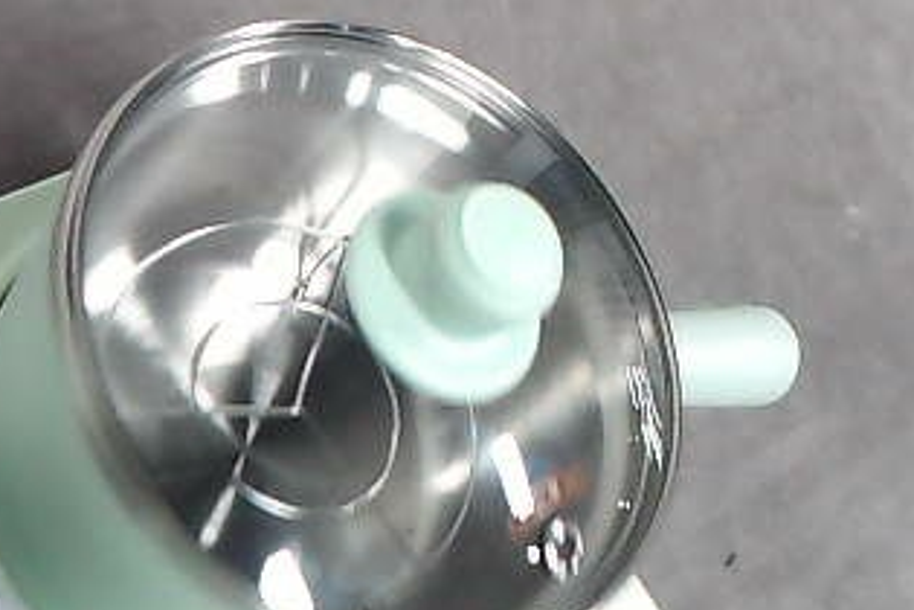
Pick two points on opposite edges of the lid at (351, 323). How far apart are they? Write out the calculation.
Real size: about 15.4 cm
Opposite edges: (127, 98), (611, 583)
Size in pixels = sqrt((611 - 127)^2 + (583 - 98)^2) = 685 px
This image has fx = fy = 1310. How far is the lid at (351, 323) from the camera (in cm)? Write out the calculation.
Depth = focal length * real size / size in pixels = 1310 * 15.4 / 685 = 29.5 cm
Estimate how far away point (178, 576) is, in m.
0.266
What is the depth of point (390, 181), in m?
0.344
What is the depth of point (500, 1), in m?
0.579
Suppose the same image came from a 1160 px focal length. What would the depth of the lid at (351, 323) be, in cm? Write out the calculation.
Depth = focal length * real size / size in pixels = 1160 * 15.4 / 685 = 26.1 cm
